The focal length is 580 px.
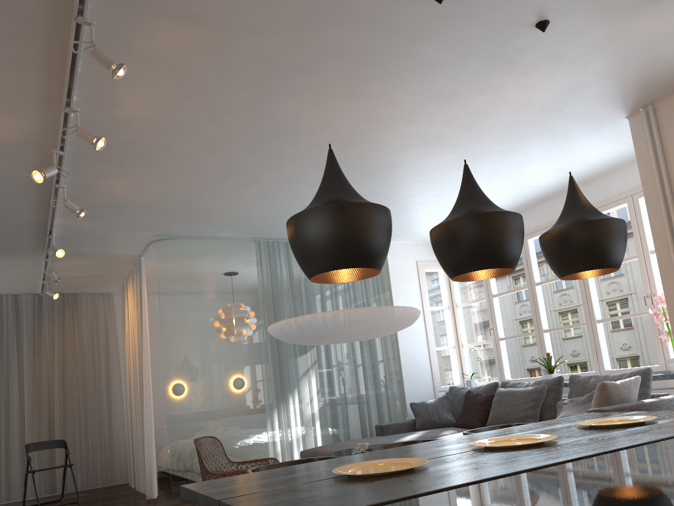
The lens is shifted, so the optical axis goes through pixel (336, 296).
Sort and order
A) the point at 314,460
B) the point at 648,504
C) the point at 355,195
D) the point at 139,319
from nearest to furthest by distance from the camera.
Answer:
the point at 648,504, the point at 355,195, the point at 314,460, the point at 139,319

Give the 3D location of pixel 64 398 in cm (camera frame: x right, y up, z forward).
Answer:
(-376, -141, 803)

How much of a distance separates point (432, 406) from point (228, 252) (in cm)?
290

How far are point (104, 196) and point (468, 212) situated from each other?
3.50 meters

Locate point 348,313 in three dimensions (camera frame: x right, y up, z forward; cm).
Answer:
(10, -14, 488)

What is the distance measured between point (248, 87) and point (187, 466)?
3878mm

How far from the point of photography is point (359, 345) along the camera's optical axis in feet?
22.9

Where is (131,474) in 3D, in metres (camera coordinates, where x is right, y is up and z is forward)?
(-2.66, -2.29, 7.53)

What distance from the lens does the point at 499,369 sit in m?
7.03

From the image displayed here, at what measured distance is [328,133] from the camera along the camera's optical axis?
163 inches

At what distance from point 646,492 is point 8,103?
12.4 ft

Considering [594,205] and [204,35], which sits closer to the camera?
[204,35]

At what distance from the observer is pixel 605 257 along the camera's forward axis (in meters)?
2.75

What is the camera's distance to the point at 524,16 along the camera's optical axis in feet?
9.96

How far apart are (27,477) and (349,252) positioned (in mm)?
7366

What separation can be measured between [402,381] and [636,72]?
4366 mm

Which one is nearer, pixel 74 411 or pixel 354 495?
pixel 354 495

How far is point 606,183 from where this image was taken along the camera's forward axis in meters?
5.70

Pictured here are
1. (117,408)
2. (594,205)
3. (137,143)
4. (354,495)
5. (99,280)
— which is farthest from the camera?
(117,408)

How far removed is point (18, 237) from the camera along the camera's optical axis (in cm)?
566

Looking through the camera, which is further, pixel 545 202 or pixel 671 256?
pixel 545 202

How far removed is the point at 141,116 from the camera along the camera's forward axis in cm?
361

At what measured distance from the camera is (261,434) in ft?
20.4
